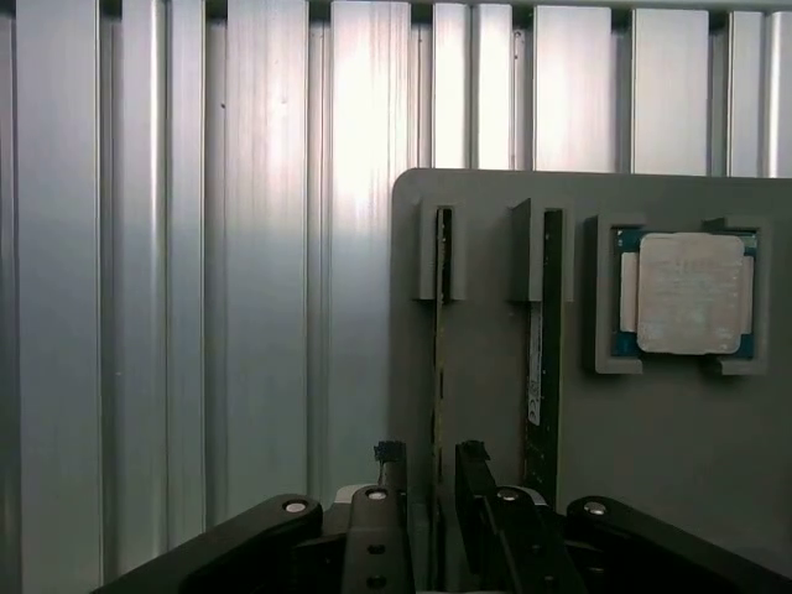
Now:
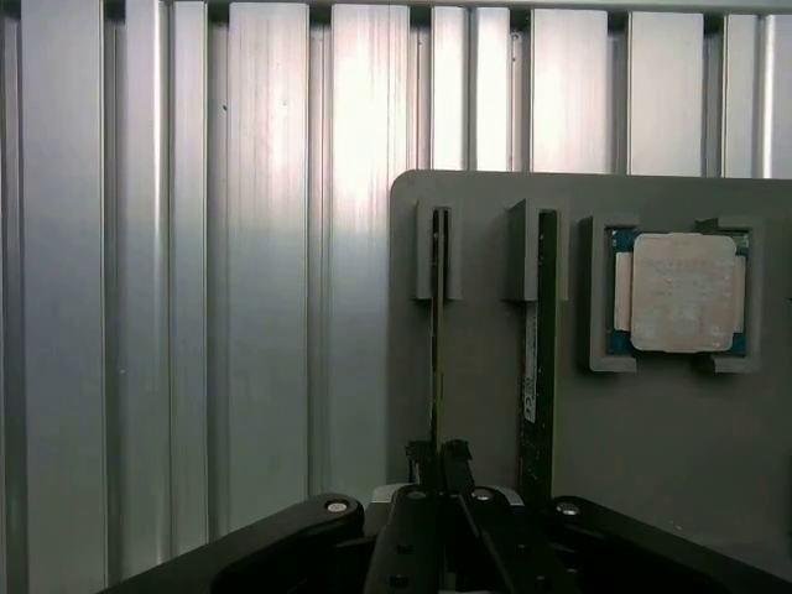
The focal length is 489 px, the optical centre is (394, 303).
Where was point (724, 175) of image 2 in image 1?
[730, 173]
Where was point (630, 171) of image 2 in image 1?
[634, 169]
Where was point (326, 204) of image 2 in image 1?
[325, 204]
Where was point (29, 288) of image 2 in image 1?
[23, 290]
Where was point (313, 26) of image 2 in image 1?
[313, 23]
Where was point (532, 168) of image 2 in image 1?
[535, 167]
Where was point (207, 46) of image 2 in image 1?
[205, 43]
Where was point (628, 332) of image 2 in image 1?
[634, 333]
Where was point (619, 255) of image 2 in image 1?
[625, 255]
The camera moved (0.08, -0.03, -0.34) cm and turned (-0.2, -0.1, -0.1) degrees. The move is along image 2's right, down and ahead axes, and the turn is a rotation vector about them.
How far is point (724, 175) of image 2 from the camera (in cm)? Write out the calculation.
In image 1: (730, 173)
Lens distortion: small
Without the rotation = (730, 173) rotated by (0.2, 0.1, 0.1) degrees = (732, 172)
Disparity in x = 732 - 724 = 8 px, too small to triangulate
Depth by eye ≈ 19.5 cm
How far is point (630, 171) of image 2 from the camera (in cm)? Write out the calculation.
In image 1: (634, 169)
Lens distortion: small
Without the rotation = (634, 169) rotated by (0.2, 0.1, 0.1) degrees = (636, 167)
Disparity in x = 636 - 630 = 6 px, too small to triangulate
Depth by eye ≈ 19.2 cm
